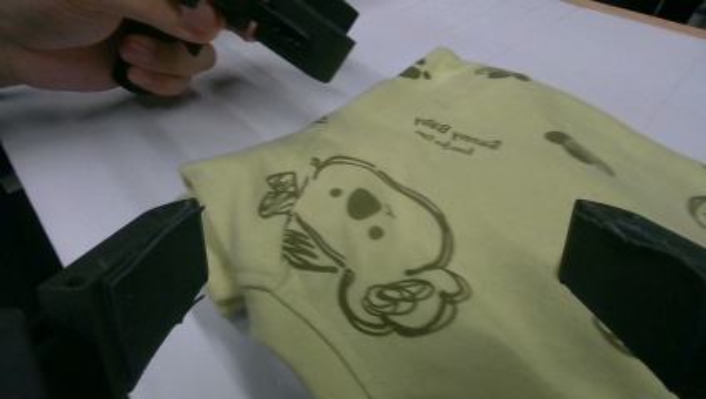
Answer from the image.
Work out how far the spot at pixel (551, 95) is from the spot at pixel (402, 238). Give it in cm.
14.3

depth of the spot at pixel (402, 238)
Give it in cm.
13.9

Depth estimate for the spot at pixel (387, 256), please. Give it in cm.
13.4

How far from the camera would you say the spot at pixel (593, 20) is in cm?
36.0

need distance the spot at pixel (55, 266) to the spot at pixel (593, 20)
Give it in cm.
47.4

